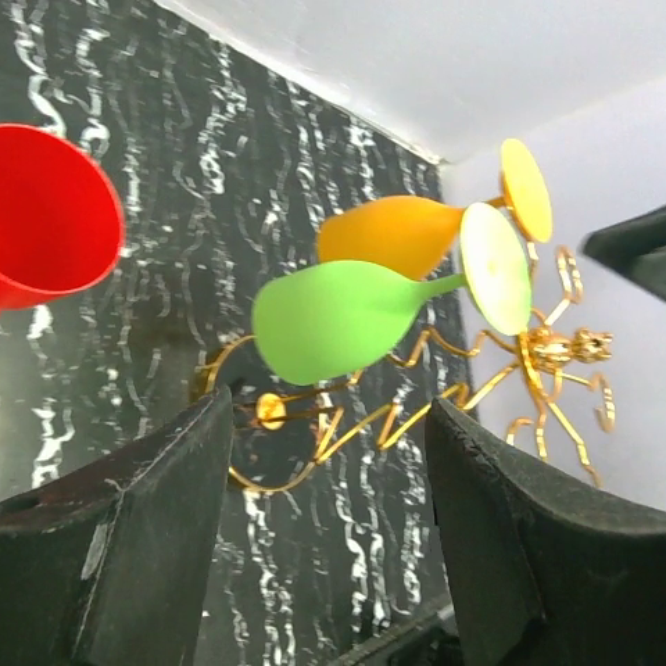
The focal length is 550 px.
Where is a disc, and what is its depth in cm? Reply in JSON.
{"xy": [491, 253], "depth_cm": 29.5}
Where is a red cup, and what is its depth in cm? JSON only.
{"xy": [20, 215], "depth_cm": 31.0}
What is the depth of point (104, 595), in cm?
6.9
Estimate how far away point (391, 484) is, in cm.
70.0
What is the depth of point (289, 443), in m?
0.552
